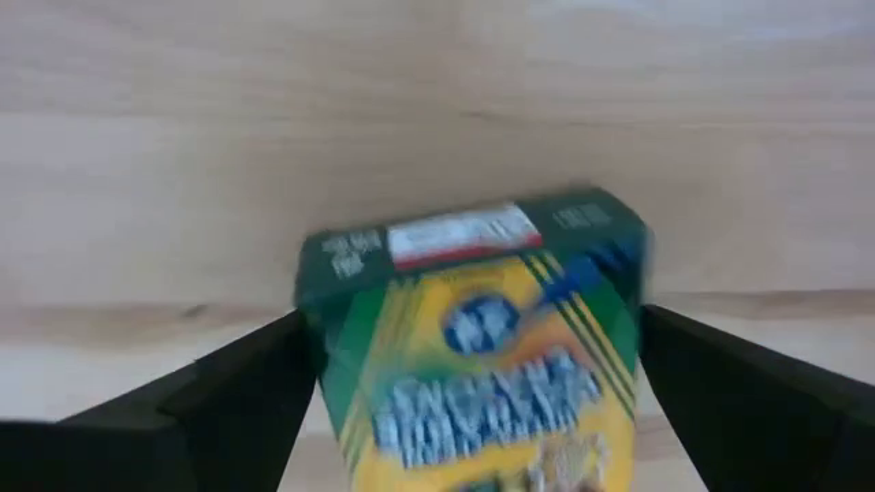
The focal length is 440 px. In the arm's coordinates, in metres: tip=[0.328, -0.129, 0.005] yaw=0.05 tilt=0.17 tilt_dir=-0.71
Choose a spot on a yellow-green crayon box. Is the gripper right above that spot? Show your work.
Yellow-green crayon box: at (469, 305)
Where the gripper would land: (481, 327)
Gap right in the image: about -0.007 m
Gap up in the image: about 0.017 m
Image right, in the arm's axes = (cos(yaw), sin(yaw)) = (cos(0.05), sin(0.05)) = (0.999, 0.050)
Image up, in the arm's axes = (-sin(yaw), cos(yaw)) = (-0.050, 0.999)
Move = gap right * image right + gap up * image up = -0.007 * (0.999, 0.050) + 0.017 * (-0.050, 0.999) = (-0.008, 0.017) m
Goal = tip + move = (0.328, -0.129) + (-0.008, 0.017) = (0.320, -0.112) m
Distance to move = sqrt((-0.008)^2 + 0.017^2) = 0.019 m
Lined up (within 0.02 m)? 0.019 < 0.02, so yes
